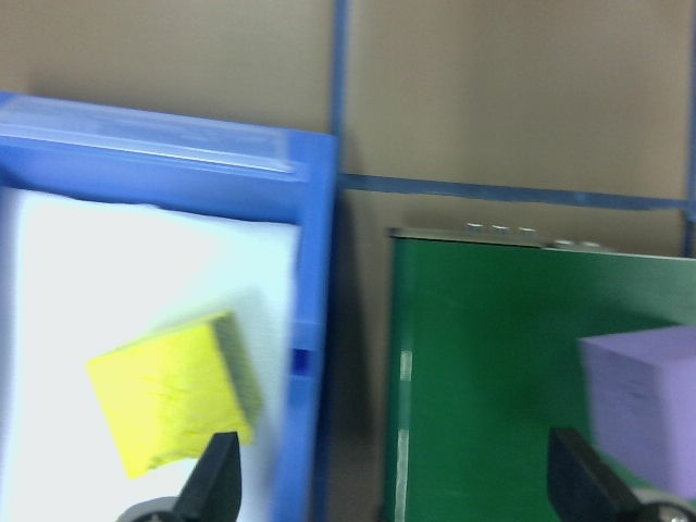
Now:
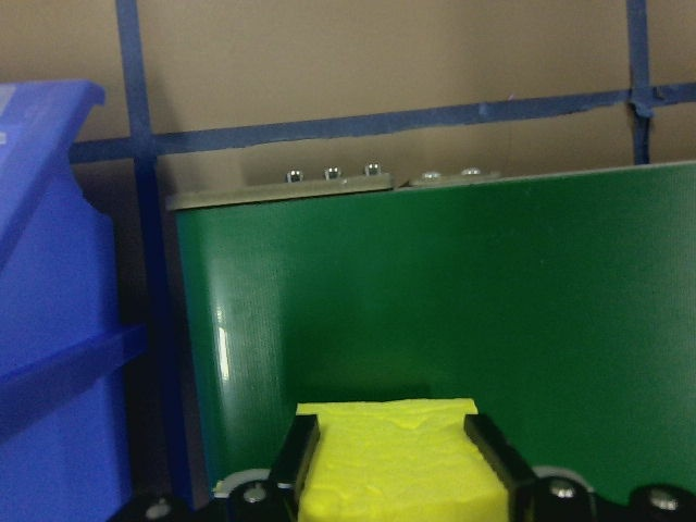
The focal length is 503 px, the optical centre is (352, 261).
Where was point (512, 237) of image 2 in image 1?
[616, 292]
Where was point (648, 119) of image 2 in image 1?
[692, 223]
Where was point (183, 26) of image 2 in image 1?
[378, 100]
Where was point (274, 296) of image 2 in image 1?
[455, 306]
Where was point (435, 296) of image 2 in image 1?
[560, 323]
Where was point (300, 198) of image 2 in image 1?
[482, 243]
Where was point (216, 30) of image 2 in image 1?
[402, 107]
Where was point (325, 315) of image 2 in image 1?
[487, 325]
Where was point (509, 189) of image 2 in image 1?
[619, 261]
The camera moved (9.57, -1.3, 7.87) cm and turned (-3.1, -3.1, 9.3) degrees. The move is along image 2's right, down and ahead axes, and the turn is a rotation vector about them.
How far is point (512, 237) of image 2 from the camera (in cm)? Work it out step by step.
Same point in image 1: (616, 292)
Lens distortion: small
Corrected for the turn = (616, 292) rotated by (3.1, 3.1, -9.3) degrees = (651, 219)
Shift in x = 651 - 512 = 139 px
Pixels from centre = 651 - 352 = 299 px
Depth = (focal length · move right - pixels from centre · move ahead) / shift = (503 · 9.57 - 299 · 7.87) / 139 = (4813.71 - 2353.13) / 139 = 2460.58 / 139 = 17.7 cm
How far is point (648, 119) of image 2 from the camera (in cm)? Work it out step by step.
Same point in image 1: (692, 223)
Lens distortion: small
Corrected for the turn = (692, 223) rotated by (3.1, 3.1, -9.3) degrees = (723, 134)
Shift in x = 723 - 648 = 75 px
Pixels from centre = 723 - 352 = 371 px
Depth = (focal length · move right - pixels from centre · move ahead) / shift = (503 · 9.57 - 371 · 7.87) / 75 = (4813.71 - 2919.77) / 75 = 1893.94 / 75 = 25.3 cm
